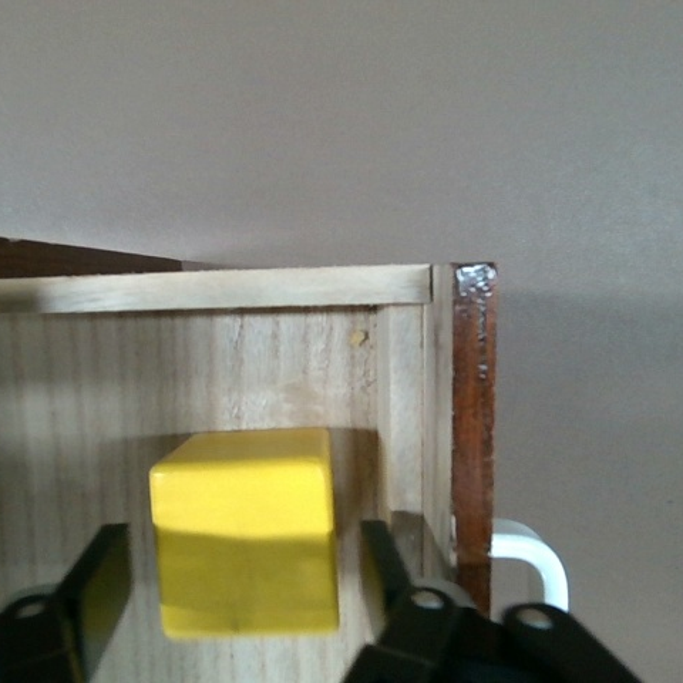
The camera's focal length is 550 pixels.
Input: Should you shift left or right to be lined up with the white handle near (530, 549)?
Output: right
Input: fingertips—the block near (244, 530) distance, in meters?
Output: 0.02 m
